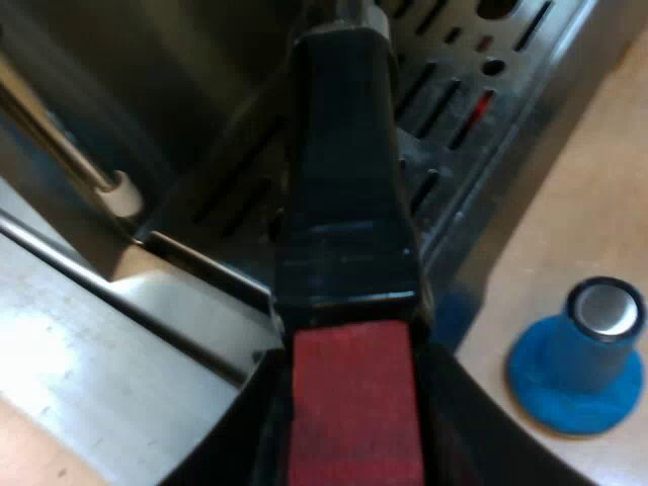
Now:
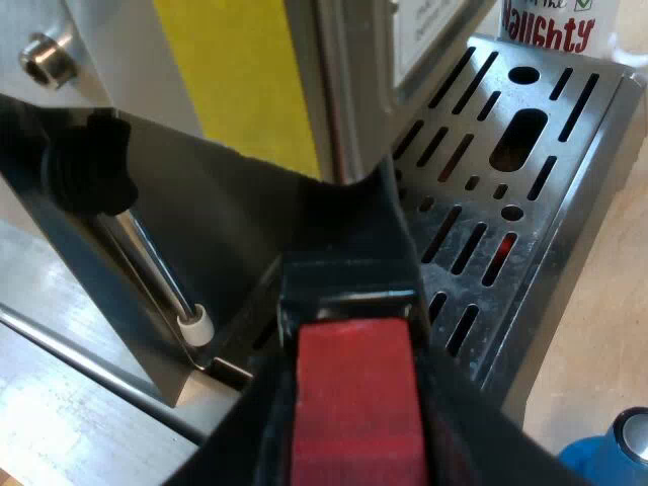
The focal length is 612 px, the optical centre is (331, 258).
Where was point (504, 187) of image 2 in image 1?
[488, 39]
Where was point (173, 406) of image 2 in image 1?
[111, 281]
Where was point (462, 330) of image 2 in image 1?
[418, 199]
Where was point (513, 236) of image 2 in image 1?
[490, 93]
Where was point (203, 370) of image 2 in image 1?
[140, 244]
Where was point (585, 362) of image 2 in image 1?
[570, 237]
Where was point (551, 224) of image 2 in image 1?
[535, 78]
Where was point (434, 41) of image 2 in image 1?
out of view
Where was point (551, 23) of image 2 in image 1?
out of view
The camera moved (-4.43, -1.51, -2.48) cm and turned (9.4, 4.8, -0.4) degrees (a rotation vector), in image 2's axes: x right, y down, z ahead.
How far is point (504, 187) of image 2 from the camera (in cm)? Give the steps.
In image 1: (488, 39)
Lens distortion: small
With the camera's turn undone = (488, 39) rotated by (-9.4, -4.8, 0.4) degrees = (430, 151)
Parallax in x = 430 − 504 = -74 px
Pixels from centre = 430 − 331 = 99 px
Depth = (focal length × move right − pixels from centre × move ahead) / parallax = (612 × (-4.43) − 99 × (-2.48)) / (-74) = (-2711.16 − (-245.52)) / (-74) = -2465.64 / (-74) = 33.3 cm
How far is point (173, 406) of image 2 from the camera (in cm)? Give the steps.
In image 1: (111, 281)
Lens distortion: small
With the camera's turn undone = (111, 281) rotated by (-9.4, -4.8, 0.4) degrees = (45, 384)
Parallax in x = 45 − 173 = -128 px
Pixels from centre = 45 − 331 = -286 px
Depth = (focal length × move right − pixels from centre × move ahead) / parallax = (612 × (-4.43) − (-286) × (-2.48)) / (-128) = (-2711.16 − 709.28) / (-128) = -3420.44 / (-128) = 26.7 cm
